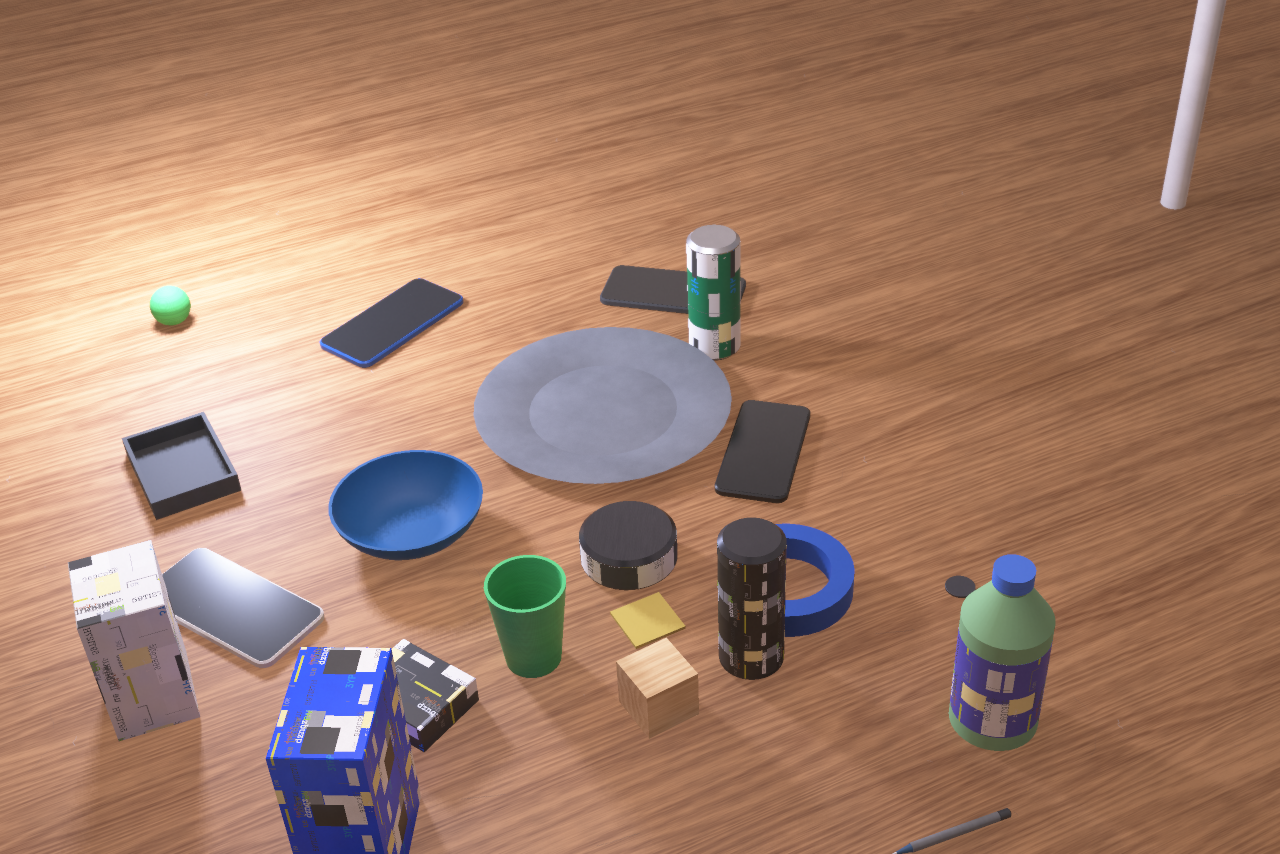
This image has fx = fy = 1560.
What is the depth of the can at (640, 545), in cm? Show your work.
True size ≈ 8.3 cm
Opposite edges: (579, 545), (676, 545)
Apparent size = 676 − 579 = 97 px
Depth = focal length × true size / apparent size = 1560 × 8.3 / 97 = 133.5 cm
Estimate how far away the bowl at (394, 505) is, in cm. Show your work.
True size ≈ 13.5 cm
Opposite edges: (329, 505), (480, 505)
Apparent size = 480 − 329 = 151 px
Depth = focal length × true size / apparent size = 1560 × 13.5 / 151 = 139.5 cm
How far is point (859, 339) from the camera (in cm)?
162.2
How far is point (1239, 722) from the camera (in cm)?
120.2
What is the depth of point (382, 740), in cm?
105.4
